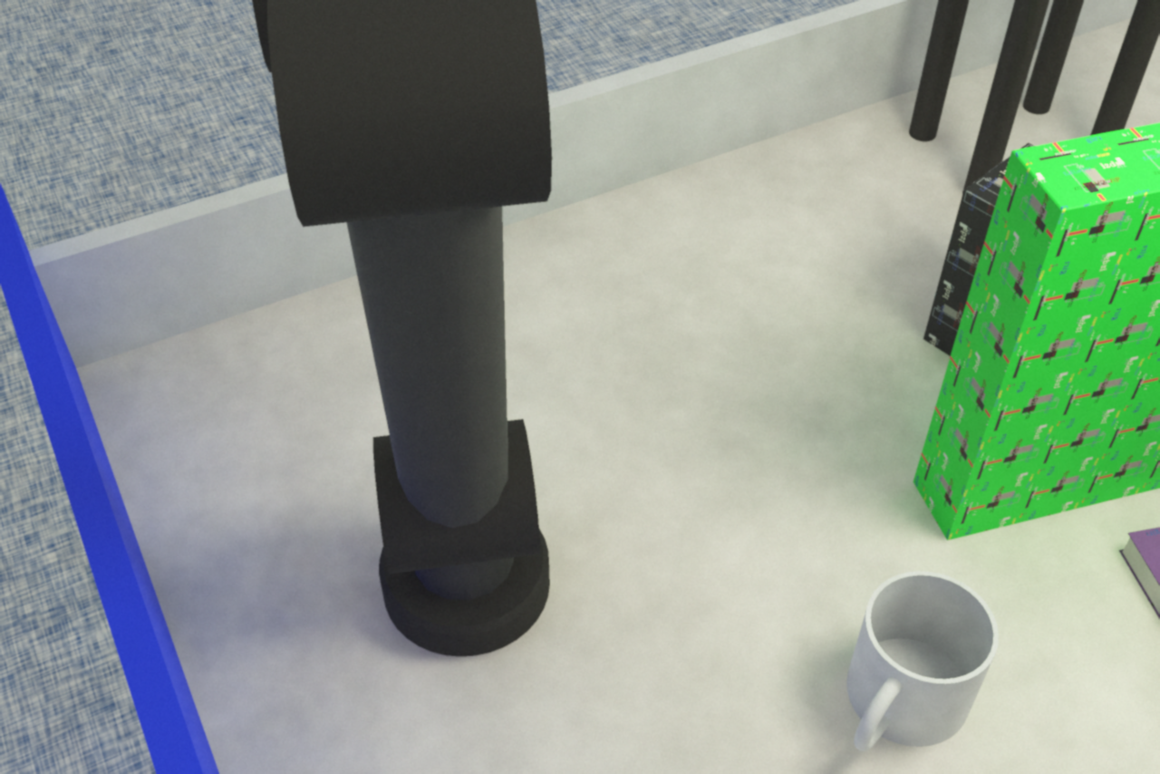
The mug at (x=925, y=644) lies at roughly 0.888 m from the camera.
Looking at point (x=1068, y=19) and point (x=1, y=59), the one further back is point (x=1, y=59).
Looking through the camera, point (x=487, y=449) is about 0.732 m away.
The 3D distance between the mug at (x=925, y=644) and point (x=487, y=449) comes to 0.355 m.
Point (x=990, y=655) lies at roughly 0.796 m from the camera.
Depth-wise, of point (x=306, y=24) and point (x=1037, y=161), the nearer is point (x=306, y=24).
